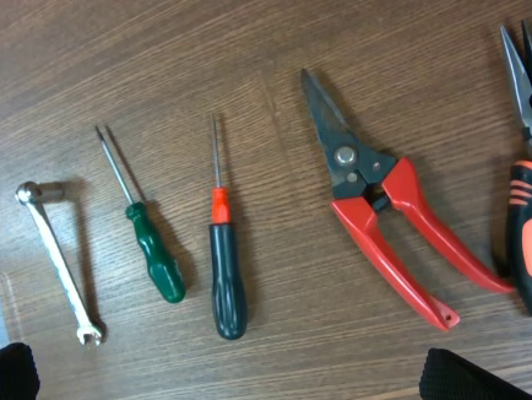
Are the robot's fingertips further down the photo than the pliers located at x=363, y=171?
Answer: Yes.
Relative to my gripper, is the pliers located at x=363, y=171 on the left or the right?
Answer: Right.
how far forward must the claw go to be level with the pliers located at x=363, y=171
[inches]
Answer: About 6.1 inches.
